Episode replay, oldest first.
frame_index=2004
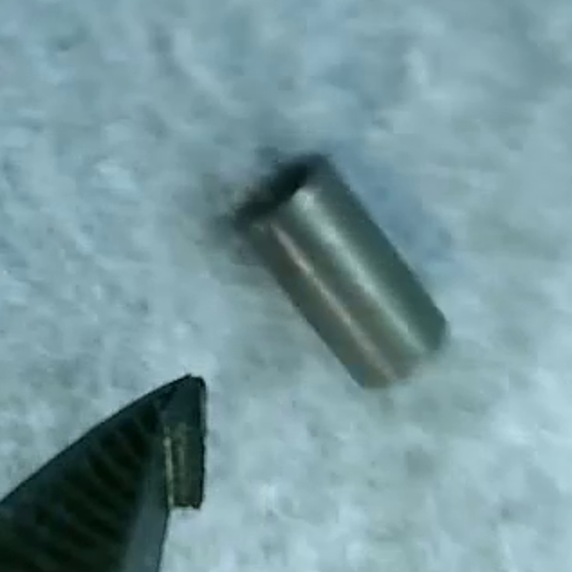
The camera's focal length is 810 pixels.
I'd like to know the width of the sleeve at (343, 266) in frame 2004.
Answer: 1.8 cm.
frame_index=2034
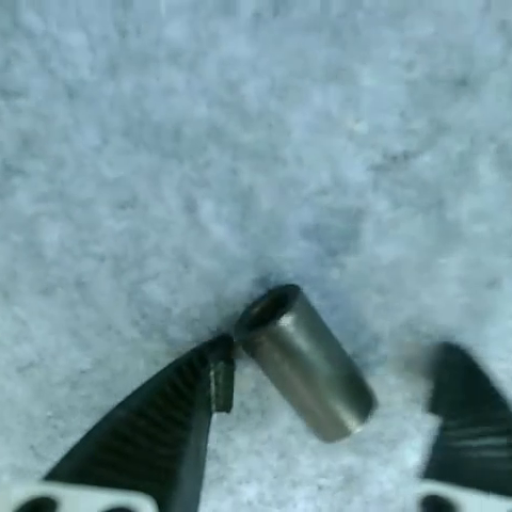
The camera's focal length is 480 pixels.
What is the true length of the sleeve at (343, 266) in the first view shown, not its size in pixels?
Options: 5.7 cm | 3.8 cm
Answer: 3.8 cm
